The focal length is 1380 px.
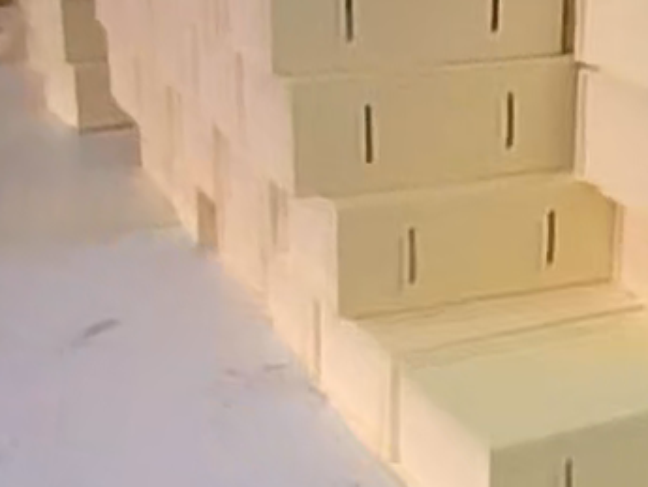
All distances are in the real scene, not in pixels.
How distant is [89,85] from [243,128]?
0.493 m

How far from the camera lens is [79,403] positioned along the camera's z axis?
769 millimetres

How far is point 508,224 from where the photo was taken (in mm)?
725

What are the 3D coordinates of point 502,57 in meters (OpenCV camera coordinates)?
(0.094, -0.098, 0.723)

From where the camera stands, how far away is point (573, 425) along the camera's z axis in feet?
1.955

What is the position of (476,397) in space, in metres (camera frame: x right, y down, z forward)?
(0.068, 0.069, 0.617)

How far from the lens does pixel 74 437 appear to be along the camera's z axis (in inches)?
28.81

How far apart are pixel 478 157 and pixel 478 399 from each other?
0.553 feet

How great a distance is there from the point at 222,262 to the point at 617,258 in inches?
11.78

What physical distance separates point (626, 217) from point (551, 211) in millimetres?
46

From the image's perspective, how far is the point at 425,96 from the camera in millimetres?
725

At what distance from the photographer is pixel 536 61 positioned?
2.396ft

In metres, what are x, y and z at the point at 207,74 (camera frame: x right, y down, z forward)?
(-0.070, -0.102, 0.847)

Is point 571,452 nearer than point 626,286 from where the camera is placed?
Yes

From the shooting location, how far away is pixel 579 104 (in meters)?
0.728

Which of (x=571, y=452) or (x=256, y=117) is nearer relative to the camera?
(x=571, y=452)

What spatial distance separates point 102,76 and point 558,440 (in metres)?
0.721

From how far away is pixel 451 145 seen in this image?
28.93 inches

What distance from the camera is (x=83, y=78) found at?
1.239m

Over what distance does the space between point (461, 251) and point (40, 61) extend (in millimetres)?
904
